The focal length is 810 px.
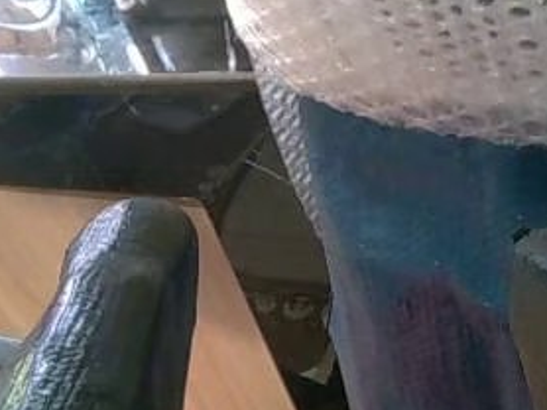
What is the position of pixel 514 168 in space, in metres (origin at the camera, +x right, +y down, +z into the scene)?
(0.069, -0.011, 0.228)

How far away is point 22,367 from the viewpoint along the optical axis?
0.068m

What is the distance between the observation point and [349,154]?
284 millimetres

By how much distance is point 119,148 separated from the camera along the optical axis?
0.497m

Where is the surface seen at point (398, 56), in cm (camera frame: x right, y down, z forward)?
(3.4, -4.0, 21.5)

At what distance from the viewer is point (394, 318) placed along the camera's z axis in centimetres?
33.2

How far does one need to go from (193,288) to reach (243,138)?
1.144ft

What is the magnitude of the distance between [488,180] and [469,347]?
3.70 inches

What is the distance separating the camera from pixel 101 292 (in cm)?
7.4

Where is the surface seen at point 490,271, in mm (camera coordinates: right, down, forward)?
(73, 22, 268)

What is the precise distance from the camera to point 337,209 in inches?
12.35

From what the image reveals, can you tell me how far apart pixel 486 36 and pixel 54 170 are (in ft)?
1.325

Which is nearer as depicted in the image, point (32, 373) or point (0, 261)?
point (32, 373)

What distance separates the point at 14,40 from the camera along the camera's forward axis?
531 millimetres

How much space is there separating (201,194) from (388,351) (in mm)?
174

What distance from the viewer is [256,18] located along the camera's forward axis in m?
0.241

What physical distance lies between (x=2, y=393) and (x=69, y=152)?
473 mm

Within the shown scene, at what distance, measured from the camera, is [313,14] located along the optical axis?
0.725ft
